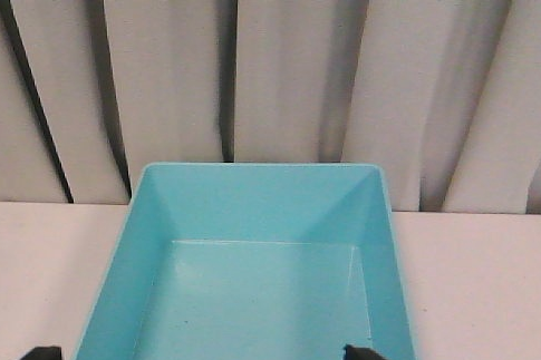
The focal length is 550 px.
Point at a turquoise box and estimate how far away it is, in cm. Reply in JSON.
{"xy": [252, 268], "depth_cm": 57.7}
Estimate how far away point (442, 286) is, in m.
0.542
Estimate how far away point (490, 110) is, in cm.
53.2
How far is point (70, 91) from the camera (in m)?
0.561
